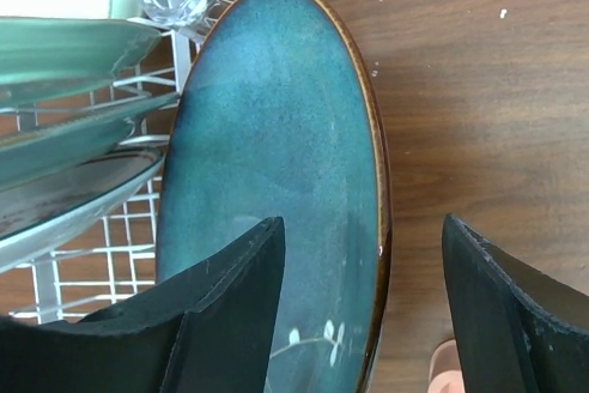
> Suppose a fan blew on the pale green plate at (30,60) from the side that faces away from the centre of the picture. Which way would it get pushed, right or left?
Right.
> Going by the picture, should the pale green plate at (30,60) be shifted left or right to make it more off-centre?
Left.
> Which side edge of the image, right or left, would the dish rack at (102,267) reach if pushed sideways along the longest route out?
Right.
